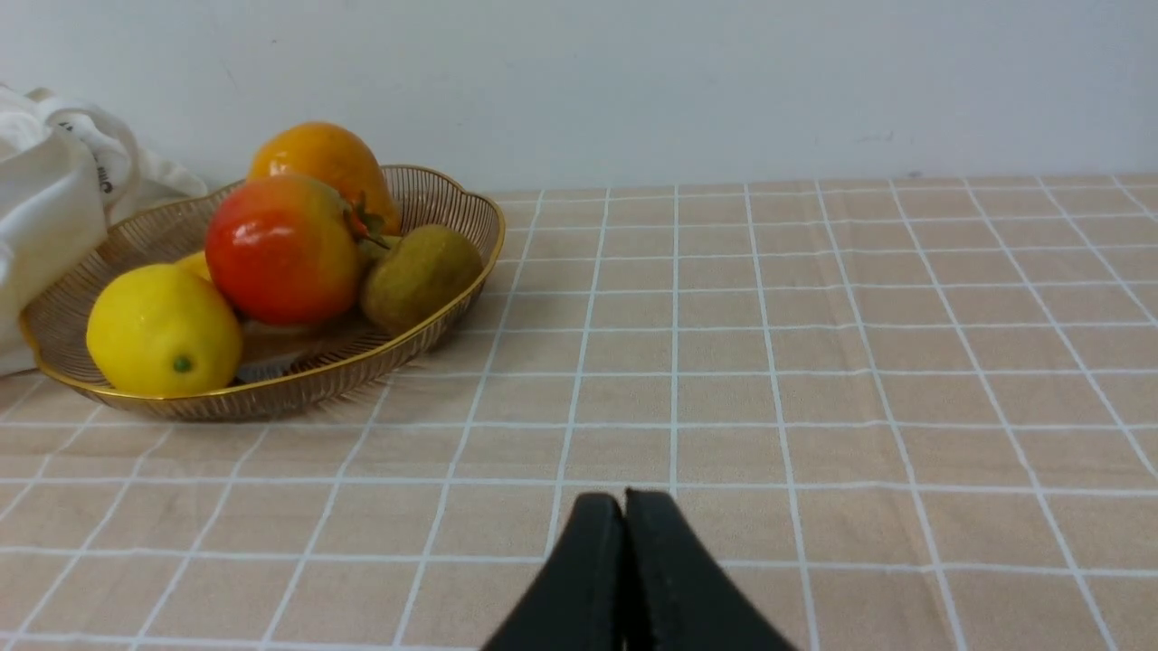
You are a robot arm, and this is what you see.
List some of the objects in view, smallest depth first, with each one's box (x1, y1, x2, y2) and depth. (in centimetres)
- green pear: [359, 224, 484, 337], 40.4 cm
- brown wicker basket: [21, 165, 506, 420], 41.7 cm
- white cloth bag: [0, 84, 207, 376], 43.5 cm
- orange fruit: [247, 121, 402, 236], 47.9 cm

